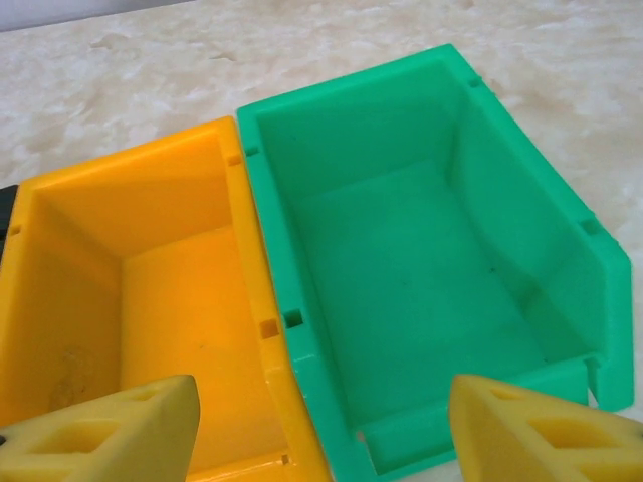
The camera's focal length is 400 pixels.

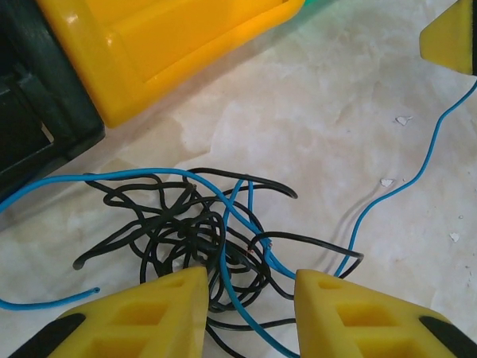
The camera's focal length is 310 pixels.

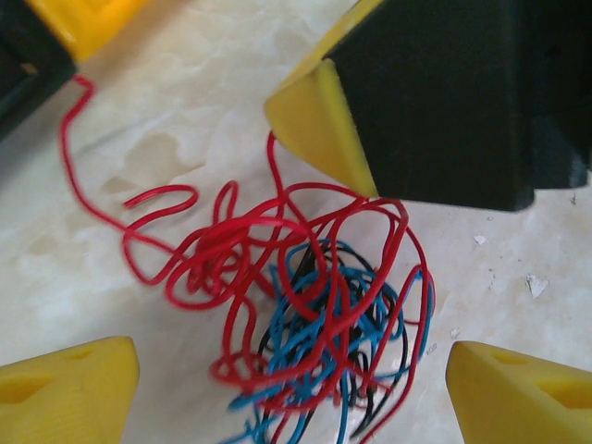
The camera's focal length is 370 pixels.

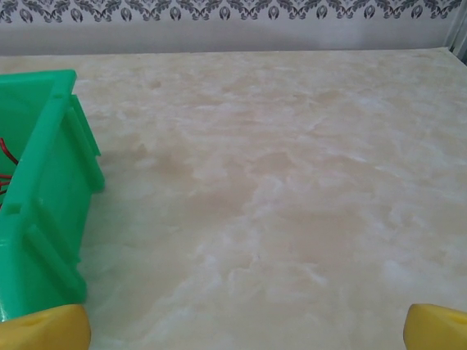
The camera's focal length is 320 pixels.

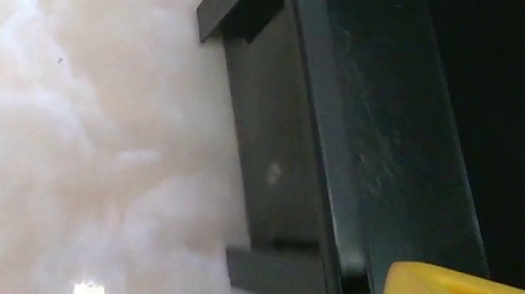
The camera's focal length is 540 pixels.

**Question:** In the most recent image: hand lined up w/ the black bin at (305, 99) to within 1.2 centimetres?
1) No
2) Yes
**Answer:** 1

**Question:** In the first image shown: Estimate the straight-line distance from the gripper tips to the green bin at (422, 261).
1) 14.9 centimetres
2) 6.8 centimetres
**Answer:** 1

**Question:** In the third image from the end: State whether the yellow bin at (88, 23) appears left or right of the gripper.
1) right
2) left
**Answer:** 2

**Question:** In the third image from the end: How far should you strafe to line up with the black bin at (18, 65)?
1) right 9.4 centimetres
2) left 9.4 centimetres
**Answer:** 2

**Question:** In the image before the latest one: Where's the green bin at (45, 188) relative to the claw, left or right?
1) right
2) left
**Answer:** 2

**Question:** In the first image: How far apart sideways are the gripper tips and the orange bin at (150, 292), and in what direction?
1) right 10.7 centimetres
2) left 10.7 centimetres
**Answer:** 2

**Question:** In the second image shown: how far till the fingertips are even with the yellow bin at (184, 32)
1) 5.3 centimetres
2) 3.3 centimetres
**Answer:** 1

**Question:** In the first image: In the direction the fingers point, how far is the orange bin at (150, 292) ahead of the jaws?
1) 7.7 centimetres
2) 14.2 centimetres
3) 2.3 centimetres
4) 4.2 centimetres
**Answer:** 2

